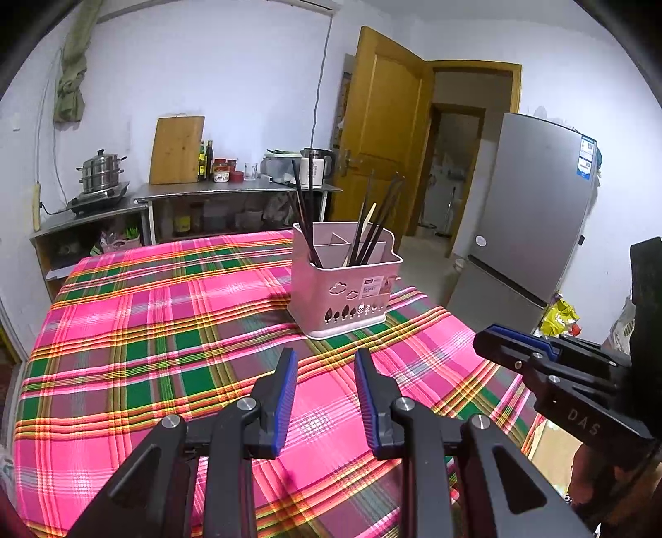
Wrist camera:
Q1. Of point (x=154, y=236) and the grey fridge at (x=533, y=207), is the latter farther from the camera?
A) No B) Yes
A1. A)

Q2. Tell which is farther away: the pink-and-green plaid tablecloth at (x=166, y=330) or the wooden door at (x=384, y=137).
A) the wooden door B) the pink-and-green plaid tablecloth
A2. A)

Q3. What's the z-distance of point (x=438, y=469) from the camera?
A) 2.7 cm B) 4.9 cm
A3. B)

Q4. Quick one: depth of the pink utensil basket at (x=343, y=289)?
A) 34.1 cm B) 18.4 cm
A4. A)

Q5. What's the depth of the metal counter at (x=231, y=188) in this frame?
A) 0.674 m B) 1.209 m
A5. B)

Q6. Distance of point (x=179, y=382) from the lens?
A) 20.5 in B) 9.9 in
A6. B)

